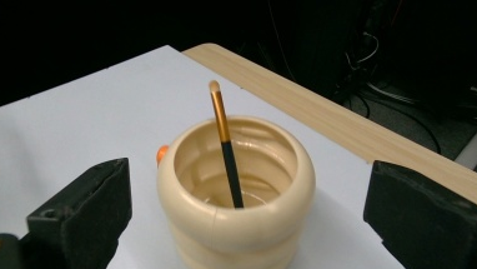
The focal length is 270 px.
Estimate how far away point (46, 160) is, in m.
0.316
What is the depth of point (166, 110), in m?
0.375
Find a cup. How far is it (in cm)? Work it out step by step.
Position in the image: (236, 243)
Endpoints: (161, 203), (311, 203)
Size in pixels = 311 − 161 = 150 px
Real size ≈ 8.9 cm
Distance from the camera = focal length × real size ÷ size in pixels = 270 × 8.9 ÷ 150 = 16.0 cm
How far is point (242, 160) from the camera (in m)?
0.235
